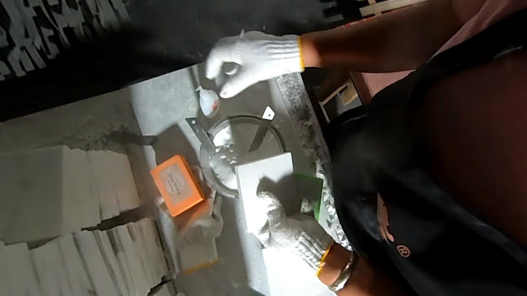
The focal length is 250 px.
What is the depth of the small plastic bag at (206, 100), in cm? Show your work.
Opposite edges: (200, 85), (209, 118)
Physical size across the view ≈ 6.1 cm
Apparent size = √((209 − 200)² + (118 − 85)²) = 34 px
Distance = focal length × physical size ÷ apparent size = 250 × 6.1 ÷ 34 = 44.9 cm
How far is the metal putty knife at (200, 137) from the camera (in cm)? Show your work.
Opposite edges: (190, 117), (214, 154)
Physical size across the view ≈ 7.8 cm
Apparent size = √((214 − 190)² + (154 − 117)²) = 44 px
Distance = focal length × physical size ÷ apparent size = 250 × 7.8 ÷ 44 = 44.3 cm
